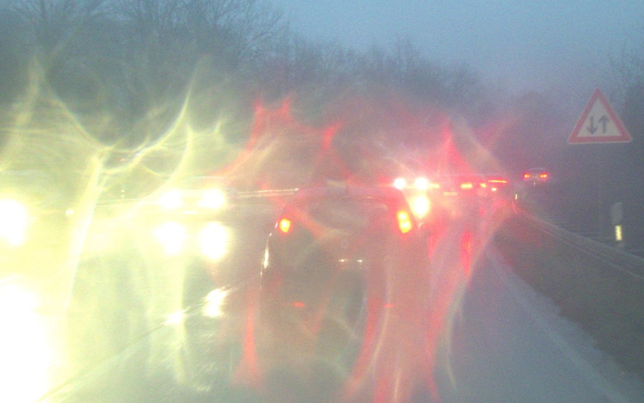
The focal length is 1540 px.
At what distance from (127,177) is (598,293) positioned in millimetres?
33900

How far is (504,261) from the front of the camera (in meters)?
20.1

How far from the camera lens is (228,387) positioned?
10815mm

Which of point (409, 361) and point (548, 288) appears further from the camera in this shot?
point (548, 288)

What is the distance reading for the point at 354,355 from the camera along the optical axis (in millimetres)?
13759

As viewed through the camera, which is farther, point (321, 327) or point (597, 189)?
point (597, 189)

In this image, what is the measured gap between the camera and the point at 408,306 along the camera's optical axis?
13.8 m

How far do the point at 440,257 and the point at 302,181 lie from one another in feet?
4.69

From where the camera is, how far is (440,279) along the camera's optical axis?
538 inches

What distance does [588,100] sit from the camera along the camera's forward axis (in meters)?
20.0

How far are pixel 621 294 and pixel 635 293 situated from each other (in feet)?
0.53

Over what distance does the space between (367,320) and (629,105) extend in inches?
297

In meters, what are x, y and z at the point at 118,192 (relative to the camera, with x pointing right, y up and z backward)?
(-6.87, 0.31, -52.22)

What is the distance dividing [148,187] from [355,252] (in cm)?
3909

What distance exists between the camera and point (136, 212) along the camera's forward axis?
52.5 metres

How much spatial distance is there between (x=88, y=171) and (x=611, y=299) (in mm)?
31995

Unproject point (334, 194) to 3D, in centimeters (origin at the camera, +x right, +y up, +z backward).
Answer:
(11, 6, -1390)

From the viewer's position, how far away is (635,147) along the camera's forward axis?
65.3ft

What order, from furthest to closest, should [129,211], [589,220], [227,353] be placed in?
[129,211]
[589,220]
[227,353]

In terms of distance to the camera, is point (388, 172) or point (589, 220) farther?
point (589, 220)

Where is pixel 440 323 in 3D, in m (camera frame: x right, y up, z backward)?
(1.06, -1.08, -13.72)

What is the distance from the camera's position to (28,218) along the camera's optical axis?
26.3 metres

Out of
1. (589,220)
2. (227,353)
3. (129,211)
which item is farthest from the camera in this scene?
(129,211)
